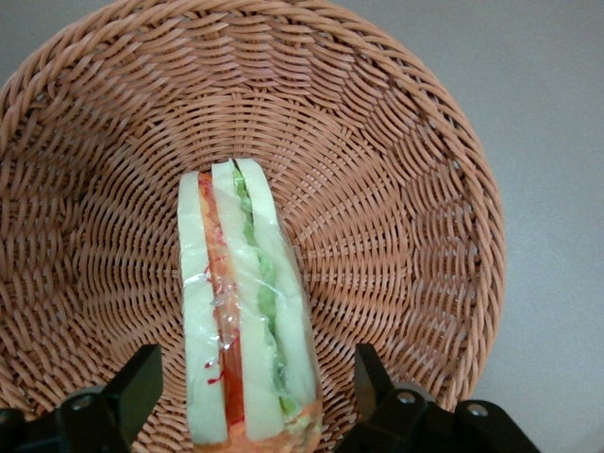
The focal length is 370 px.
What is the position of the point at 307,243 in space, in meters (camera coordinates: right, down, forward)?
(0.002, 0.007, 0.234)

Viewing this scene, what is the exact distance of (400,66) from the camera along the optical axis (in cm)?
18.1

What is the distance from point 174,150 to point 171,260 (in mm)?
71

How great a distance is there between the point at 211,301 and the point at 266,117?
125mm

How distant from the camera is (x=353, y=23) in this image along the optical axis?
0.584ft

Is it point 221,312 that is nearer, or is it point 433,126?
point 221,312

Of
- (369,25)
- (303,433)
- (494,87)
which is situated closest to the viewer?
(303,433)

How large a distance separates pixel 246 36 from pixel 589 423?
33.7cm

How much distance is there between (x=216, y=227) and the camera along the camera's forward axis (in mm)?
177

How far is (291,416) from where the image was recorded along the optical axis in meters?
0.123

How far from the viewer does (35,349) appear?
0.705 feet

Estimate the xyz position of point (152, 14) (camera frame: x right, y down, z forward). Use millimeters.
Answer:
(-74, -106, 177)

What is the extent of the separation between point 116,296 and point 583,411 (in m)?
0.330

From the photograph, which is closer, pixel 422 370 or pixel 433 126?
pixel 433 126

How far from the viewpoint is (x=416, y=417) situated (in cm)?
9.9

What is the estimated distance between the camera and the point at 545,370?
0.253m

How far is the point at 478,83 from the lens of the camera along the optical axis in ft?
0.757

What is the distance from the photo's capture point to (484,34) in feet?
0.745

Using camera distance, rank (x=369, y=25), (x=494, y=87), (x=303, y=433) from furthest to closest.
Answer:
(x=494, y=87)
(x=369, y=25)
(x=303, y=433)

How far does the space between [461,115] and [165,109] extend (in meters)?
0.169

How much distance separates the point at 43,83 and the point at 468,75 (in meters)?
0.240

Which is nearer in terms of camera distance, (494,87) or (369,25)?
(369,25)

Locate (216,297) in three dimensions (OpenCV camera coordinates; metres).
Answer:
(-0.036, 0.027, 0.148)
